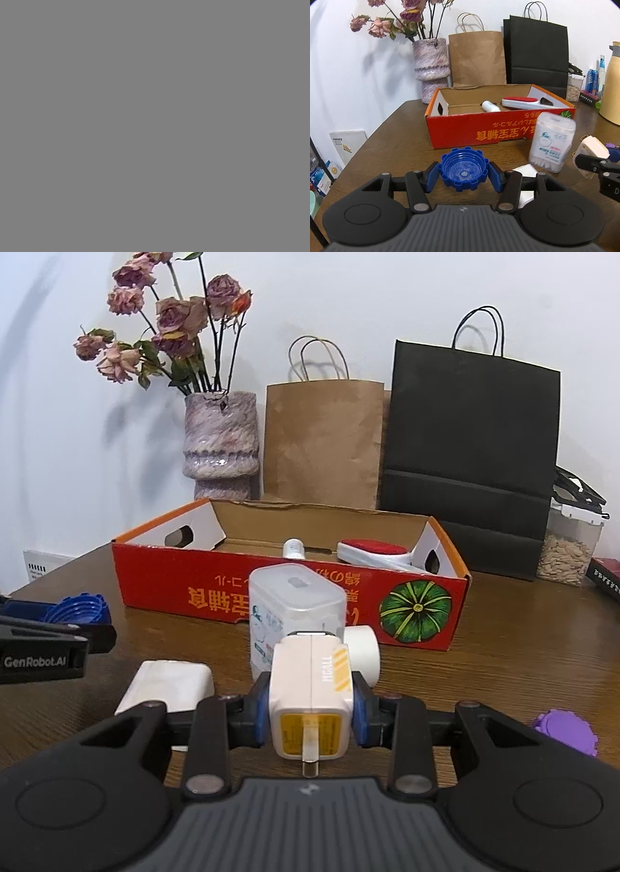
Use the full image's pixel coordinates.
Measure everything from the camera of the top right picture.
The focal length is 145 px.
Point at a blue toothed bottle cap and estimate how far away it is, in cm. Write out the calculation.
Location: (464, 170)
Edge pixels: (439, 172), (488, 166)
Apparent size = √((488 - 439)² + (172 - 166)²) = 49 px
Physical size ≈ 4.9 cm
Depth = focal length × physical size / apparent size = 145 × 4.9 / 49 = 14.5 cm
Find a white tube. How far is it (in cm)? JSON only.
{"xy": [491, 106], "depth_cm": 38.8}
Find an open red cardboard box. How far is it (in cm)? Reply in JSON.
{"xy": [480, 130], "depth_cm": 26.2}
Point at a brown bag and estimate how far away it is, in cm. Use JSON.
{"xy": [477, 58], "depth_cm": 48.3}
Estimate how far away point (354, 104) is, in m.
0.639
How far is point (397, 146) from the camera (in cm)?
29.6
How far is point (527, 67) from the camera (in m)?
0.447
